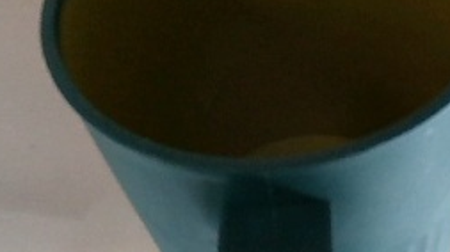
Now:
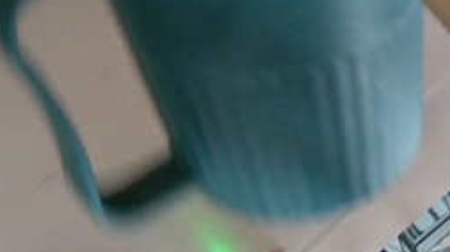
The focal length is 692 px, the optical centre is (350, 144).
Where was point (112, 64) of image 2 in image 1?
out of view
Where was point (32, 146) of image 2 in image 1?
out of view
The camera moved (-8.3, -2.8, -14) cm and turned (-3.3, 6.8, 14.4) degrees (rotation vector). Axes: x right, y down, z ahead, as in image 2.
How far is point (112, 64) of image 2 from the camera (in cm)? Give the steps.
Match in image 1: out of view, so can't triangulate
Estimated depth ≈ 52.4 cm
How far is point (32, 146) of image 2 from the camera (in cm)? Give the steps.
Match in image 1: out of view, so can't triangulate
Estimated depth ≈ 54.2 cm
